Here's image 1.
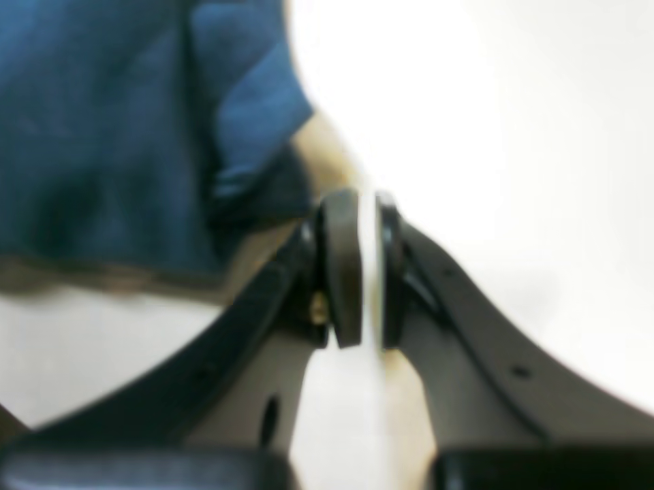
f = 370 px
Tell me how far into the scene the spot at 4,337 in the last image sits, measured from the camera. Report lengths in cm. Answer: 18.6 centimeters.
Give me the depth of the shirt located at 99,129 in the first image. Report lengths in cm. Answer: 15.0 centimeters.
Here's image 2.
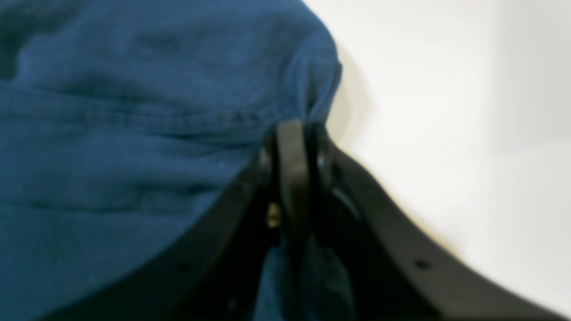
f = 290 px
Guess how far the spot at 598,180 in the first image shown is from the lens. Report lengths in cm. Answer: 11.1 centimeters.
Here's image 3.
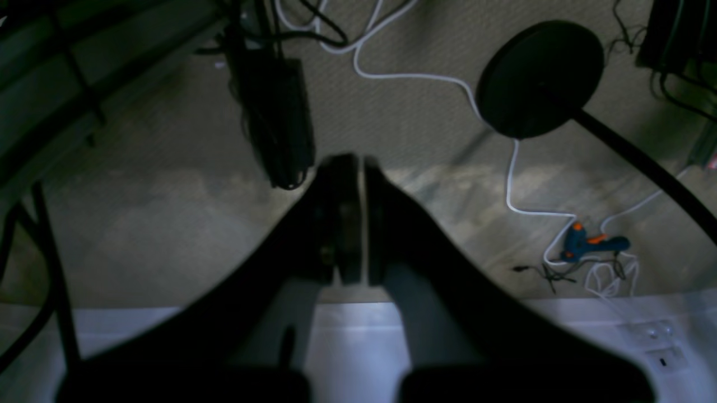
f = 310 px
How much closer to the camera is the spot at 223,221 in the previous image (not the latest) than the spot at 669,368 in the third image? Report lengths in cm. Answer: 83.5 centimeters.
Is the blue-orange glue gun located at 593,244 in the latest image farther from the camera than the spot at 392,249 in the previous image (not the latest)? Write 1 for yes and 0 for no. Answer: 1
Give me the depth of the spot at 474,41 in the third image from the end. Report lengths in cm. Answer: 12.5 centimeters.
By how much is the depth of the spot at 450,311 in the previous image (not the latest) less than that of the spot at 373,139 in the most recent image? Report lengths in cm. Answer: 54.0 centimeters.
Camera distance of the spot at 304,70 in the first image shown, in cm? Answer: 14.4 centimeters.
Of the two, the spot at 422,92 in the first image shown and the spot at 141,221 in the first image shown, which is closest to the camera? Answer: The spot at 422,92 in the first image shown.
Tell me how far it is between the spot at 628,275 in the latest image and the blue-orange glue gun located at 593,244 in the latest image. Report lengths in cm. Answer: 27.5 centimeters.
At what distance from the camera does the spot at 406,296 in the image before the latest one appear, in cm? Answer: 5.3 centimeters.
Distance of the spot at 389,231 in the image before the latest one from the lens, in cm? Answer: 6.5 centimeters.
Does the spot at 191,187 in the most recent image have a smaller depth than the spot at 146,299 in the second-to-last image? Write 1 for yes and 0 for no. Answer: 0
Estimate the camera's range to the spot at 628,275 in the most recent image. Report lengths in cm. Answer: 94.8 centimeters.
